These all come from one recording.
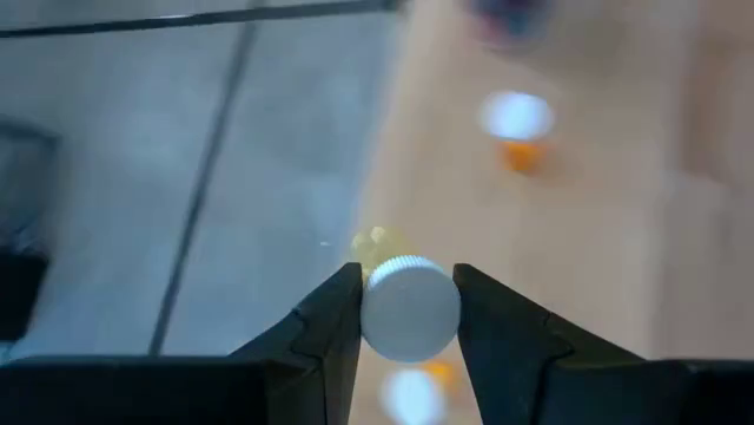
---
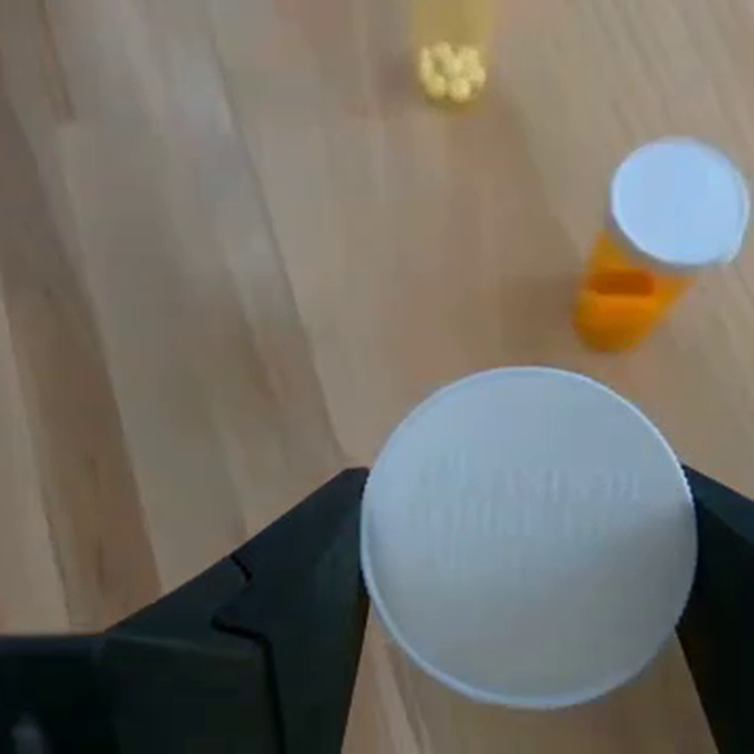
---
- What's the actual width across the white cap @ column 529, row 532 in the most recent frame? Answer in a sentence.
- That'd be about 4.4 cm.
